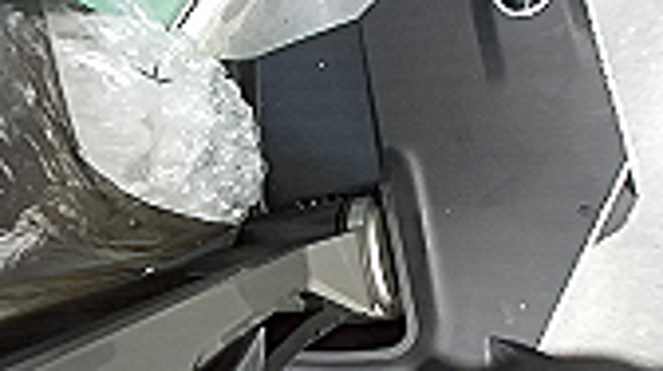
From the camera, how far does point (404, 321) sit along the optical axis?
0.353 metres

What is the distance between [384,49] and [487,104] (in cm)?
13.3

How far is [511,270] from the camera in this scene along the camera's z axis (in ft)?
1.158

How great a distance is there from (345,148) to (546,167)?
223 mm

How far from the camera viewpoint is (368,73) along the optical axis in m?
0.442

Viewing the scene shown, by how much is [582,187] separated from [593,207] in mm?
21

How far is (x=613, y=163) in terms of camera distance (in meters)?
0.329

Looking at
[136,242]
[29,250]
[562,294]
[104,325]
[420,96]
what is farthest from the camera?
[420,96]

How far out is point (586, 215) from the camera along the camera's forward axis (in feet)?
1.097

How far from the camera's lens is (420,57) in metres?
0.401

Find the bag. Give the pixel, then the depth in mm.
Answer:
[29,187], 215 mm

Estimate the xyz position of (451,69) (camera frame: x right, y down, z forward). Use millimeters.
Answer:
(133, -127, 389)

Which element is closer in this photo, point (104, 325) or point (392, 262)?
point (104, 325)

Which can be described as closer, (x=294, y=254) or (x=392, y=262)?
(x=294, y=254)

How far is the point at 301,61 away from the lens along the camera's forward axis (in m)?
0.495

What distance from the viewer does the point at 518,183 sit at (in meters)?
0.358

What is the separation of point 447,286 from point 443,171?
0.392ft

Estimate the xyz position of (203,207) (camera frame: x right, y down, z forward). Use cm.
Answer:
(-11.0, 1.9, 30.8)
